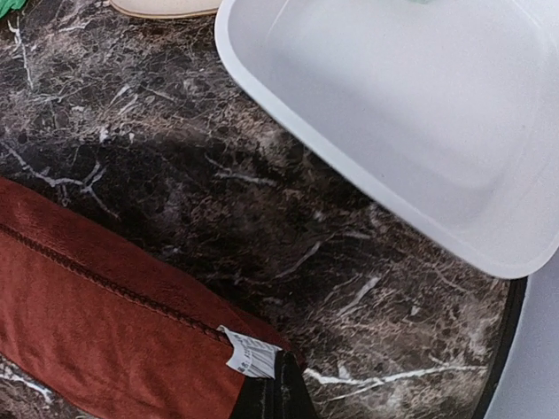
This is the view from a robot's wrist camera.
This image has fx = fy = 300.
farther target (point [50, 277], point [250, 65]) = point [50, 277]
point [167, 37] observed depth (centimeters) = 23.7
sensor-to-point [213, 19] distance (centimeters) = 23.8
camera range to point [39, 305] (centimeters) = 21.6
